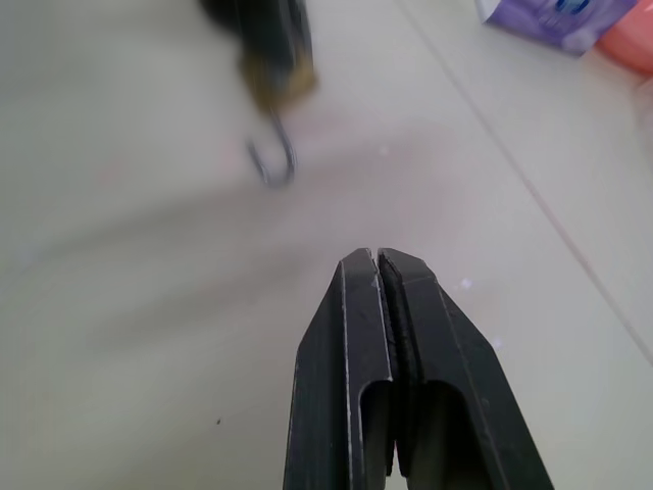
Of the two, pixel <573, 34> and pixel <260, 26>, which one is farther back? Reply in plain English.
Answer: Between pixel <573, 34> and pixel <260, 26>, the one lying at greater depth is pixel <573, 34>.
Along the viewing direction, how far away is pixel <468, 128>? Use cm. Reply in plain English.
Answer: The camera is separated from pixel <468, 128> by 28.6 cm.
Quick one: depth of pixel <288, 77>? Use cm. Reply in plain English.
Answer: Seen from the camera, pixel <288, 77> lies at a depth of 14.9 cm.
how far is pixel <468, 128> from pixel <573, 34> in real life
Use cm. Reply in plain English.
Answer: The distance of pixel <573, 34> from pixel <468, 128> is about 17.3 cm.
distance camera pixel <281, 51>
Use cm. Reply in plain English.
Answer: The distance between the lens and pixel <281, 51> is 14.2 cm.
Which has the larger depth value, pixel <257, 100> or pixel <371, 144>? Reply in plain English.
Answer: In this photo, of pixel <257, 100> and pixel <371, 144>, the more distant one is pixel <371, 144>.
